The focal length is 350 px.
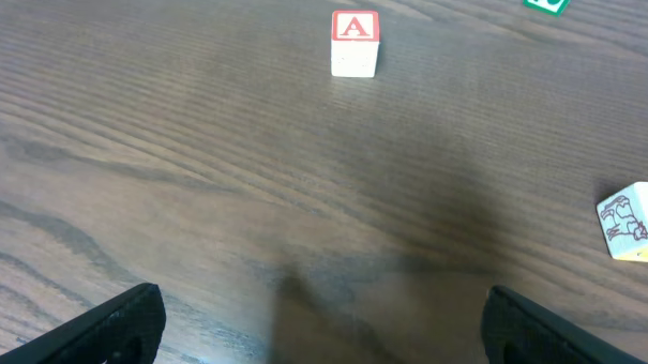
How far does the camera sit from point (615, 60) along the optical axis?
0.245 m

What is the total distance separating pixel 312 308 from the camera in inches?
6.80

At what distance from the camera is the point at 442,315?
17.1cm

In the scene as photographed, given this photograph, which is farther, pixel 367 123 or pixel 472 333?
pixel 367 123

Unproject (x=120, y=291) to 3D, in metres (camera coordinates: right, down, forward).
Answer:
(-0.105, 0.057, 0.177)

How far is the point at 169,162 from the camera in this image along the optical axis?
0.695ft

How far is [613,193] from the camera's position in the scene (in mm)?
199

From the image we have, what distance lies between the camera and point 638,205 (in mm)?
166

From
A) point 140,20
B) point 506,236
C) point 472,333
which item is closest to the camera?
point 472,333

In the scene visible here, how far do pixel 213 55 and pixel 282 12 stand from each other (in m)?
0.067

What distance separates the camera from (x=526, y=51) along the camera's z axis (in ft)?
0.821

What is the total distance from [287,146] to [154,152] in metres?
0.083

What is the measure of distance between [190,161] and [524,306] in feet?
0.619

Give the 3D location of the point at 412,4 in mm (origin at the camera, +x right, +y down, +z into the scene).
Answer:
(71, -141, 276)

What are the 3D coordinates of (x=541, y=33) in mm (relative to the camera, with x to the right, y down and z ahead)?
(162, -111, 259)

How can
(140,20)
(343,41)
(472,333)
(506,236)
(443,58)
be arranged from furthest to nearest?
(140,20), (443,58), (343,41), (506,236), (472,333)

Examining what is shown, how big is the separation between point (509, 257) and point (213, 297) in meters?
0.155

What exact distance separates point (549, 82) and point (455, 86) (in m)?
0.065

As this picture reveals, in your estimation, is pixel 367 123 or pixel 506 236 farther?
pixel 367 123

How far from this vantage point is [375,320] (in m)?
0.170

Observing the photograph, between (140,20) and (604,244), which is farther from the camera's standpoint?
(140,20)

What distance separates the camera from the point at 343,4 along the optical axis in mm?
277

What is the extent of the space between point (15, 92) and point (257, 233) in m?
0.208
